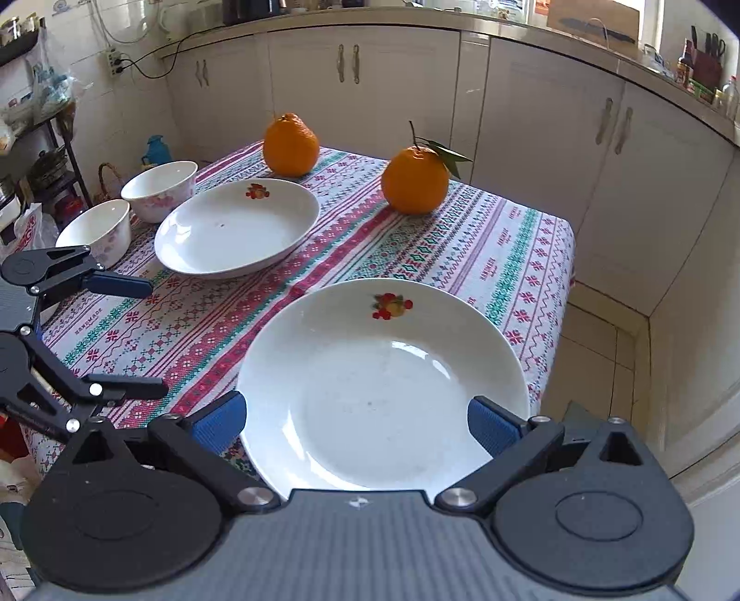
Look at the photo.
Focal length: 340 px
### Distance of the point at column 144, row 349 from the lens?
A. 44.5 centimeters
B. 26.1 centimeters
B.

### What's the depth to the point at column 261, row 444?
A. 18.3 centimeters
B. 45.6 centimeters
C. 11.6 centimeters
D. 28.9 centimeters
A.

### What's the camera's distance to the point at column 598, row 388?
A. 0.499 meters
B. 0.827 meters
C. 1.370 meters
B.

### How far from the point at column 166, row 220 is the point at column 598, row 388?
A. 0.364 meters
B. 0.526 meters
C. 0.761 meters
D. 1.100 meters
D.

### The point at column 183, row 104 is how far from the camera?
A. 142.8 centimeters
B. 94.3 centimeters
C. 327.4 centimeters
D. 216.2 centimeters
A.

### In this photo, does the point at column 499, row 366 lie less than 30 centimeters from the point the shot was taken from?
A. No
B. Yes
B.

